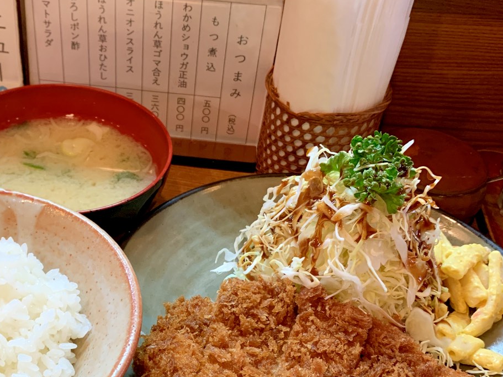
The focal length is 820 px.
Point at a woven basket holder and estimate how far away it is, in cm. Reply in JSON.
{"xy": [307, 132], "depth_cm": 43.9}
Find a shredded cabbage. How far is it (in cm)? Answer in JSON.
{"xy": [348, 247], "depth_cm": 40.4}
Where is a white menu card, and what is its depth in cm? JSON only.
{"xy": [157, 48], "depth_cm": 45.8}
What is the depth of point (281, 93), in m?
0.440
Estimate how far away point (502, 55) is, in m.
0.457
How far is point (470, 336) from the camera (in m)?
0.398
